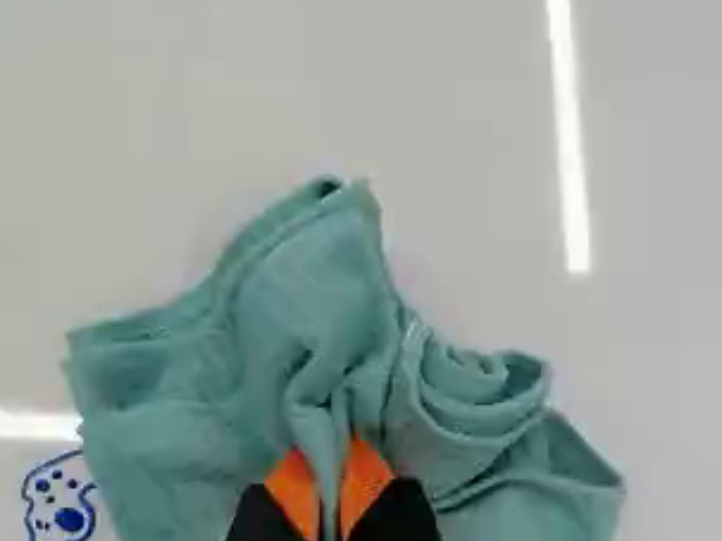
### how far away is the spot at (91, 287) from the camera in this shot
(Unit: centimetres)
23.8 cm.

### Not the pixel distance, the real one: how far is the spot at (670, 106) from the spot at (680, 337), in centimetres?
13.2 cm.

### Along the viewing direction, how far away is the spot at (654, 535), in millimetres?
214 mm.

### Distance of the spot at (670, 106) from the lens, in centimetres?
32.2 cm.

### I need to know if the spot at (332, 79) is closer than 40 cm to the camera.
Yes.

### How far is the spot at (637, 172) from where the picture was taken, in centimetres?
29.9 cm.

